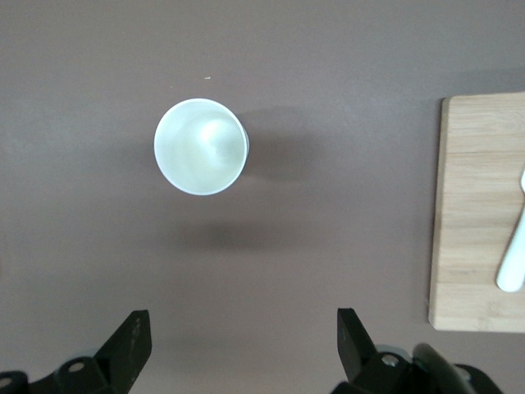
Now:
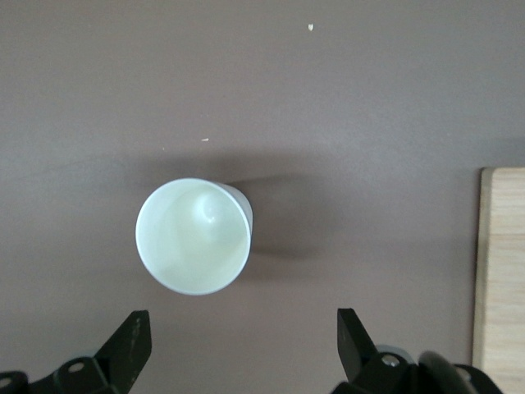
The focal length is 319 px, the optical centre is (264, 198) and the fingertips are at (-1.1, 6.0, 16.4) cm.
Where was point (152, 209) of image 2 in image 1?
[169, 126]
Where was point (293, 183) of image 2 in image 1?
[283, 115]
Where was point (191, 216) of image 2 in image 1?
[199, 143]
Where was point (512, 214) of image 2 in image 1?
[465, 135]
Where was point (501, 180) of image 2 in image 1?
[456, 106]
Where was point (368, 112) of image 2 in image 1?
[347, 50]
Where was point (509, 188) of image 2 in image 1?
[463, 113]
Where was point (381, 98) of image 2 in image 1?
[359, 38]
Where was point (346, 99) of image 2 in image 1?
[328, 39]
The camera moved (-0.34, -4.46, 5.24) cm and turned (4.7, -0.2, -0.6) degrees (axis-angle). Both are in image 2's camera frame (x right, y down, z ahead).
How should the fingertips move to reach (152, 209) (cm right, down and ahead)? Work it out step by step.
Match in image 1: (169, 126)
Lens distortion: small
With the camera's turn undone = (169, 126) rotated by (-4.7, 0.2, 0.6) degrees = (172, 152)
Disparity in y = 152 − 209 = -57 px
Pixels from centre = 152 − 198 = -46 px
Depth = (focal length × move down − pixels from centre × move ahead) / disparity = (319 × (-4.46) − (-46) × 5.24) / (-57) = (-1422.74 − (-241.04)) / (-57) = -1181.7 / (-57) = 20.7 cm
Right of the camera = (x − centre x) × depth / focal length = (152 − 264) × 20.7 / 319 = -7.3 cm
Down from the camera = (y − centre y) × depth / focal length = (209 − 198) × 20.7 / 319 = 0.7 cm
Offset = (right, down, depth) − fingertips = (-7.3, 0.7, 20.7) − (-1.1, 6.0, 16.4) = (-6.2, -5.3, 4.3) cm
Is that point where the fingertips would close? no
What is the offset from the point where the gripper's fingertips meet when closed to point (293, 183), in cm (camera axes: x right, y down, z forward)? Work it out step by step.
Match in image 1: (283, 115)
Lens distortion: small
With the camera's turn undone = (283, 115) rotated by (-4.7, 0.2, 0.6) degrees = (284, 143)
Disparity in y = 143 − 183 = -40 px
Pixels from centre = 143 − 198 = -55 px
Depth = (focal length × move down − pixels from centre × move ahead) / disparity = (319 × (-4.46) − (-55) × 5.24) / (-40) = (-1422.74 − (-288.2)) / (-40) = -1134.54 / (-40) = 28.4 cm
Right of the camera = (x − centre x) × depth / focal length = (293 − 264) × 28.4 / 319 = 2.6 cm
Down from the camera = (y − centre y) × depth / focal length = (183 − 198) × 28.4 / 319 = -1.3 cm
Offset = (right, down, depth) − fingertips = (2.6, -1.3, 28.4) − (-1.1, 6.0, 16.4) = (3.7, -7.3, 12.0) cm
Is that point where the fingertips would close? no
